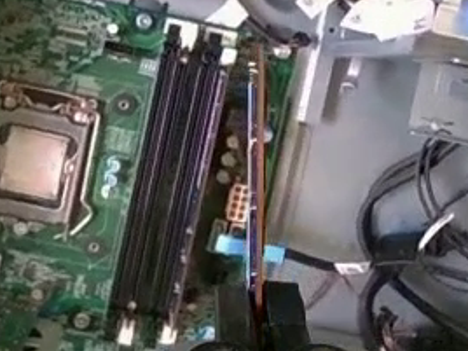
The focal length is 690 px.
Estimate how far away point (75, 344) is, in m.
0.36
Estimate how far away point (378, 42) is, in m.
0.25
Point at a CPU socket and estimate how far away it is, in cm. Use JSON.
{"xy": [35, 180], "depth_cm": 34.7}
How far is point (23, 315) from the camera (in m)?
0.33
